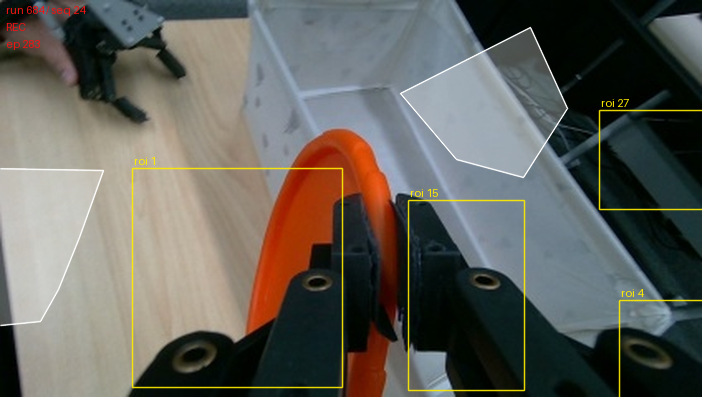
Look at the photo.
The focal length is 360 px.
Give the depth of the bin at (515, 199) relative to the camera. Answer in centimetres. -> About 47.0 cm from the camera.
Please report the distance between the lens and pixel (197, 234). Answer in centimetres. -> Its depth is about 43.0 cm.
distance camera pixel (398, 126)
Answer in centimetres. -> Pixel (398, 126) sits about 59.9 cm away.
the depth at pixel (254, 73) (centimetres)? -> Roughly 41.0 cm.
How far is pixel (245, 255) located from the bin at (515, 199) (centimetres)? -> 35.1 cm
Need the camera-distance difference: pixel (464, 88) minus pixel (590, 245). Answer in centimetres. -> Pixel (464, 88) is farther by 9.9 cm.
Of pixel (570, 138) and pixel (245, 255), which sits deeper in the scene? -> Pixel (570, 138) is the more distant one.
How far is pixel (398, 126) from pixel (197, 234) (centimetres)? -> About 35.1 cm, straight-line.
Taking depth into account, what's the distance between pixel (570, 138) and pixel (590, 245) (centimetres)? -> Looks like 165.6 cm.
